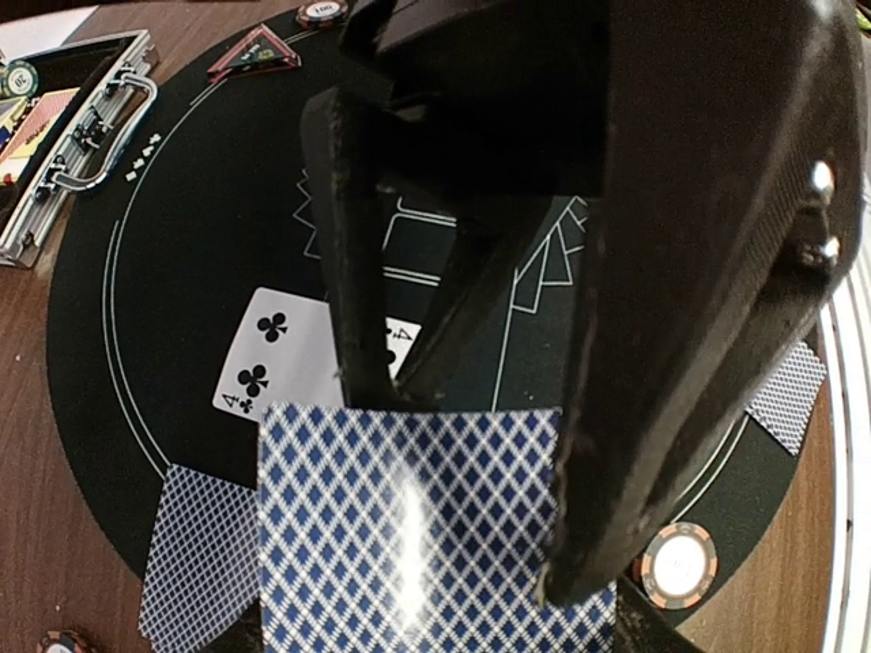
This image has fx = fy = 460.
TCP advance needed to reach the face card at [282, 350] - 116mm.
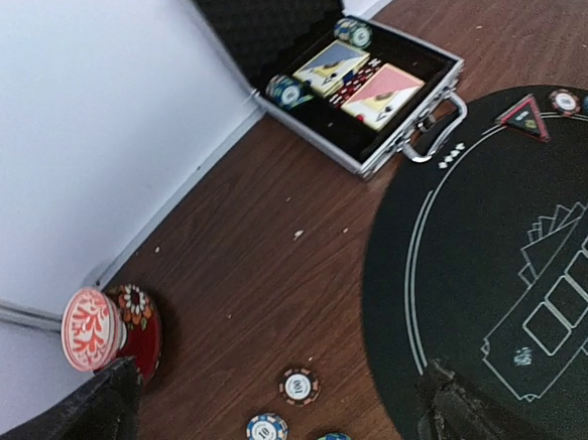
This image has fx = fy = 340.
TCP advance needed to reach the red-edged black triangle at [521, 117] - 276mm.
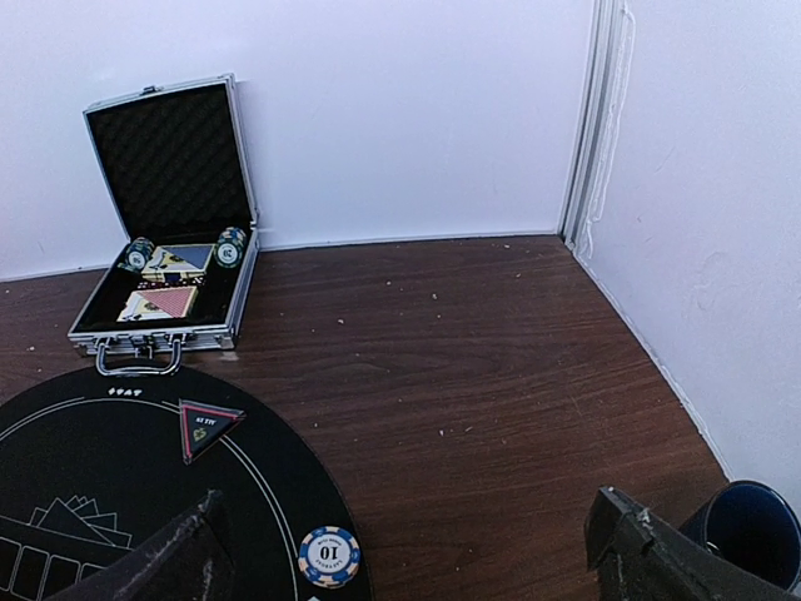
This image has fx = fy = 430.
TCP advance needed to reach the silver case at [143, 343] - 266mm.
